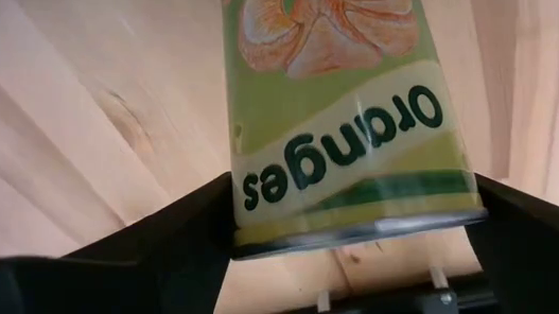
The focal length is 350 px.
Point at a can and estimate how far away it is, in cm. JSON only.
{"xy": [350, 169], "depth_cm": 7.4}
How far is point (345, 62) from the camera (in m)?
0.082
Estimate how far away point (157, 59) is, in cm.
17.9
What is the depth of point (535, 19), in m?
0.180
